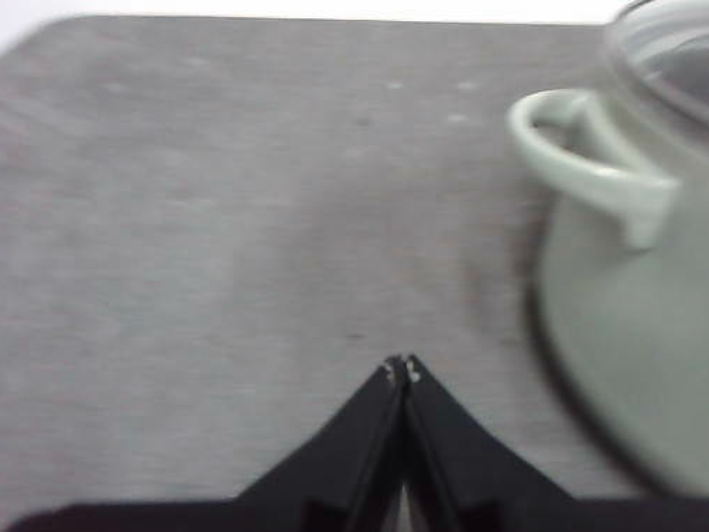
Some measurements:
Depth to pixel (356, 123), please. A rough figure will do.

0.50 metres.

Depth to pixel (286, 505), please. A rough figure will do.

0.06 metres.

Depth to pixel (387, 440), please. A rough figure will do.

0.10 metres.

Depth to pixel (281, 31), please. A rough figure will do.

0.69 metres.

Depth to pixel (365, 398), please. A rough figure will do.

0.11 metres.

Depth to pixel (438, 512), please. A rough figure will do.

0.09 metres.

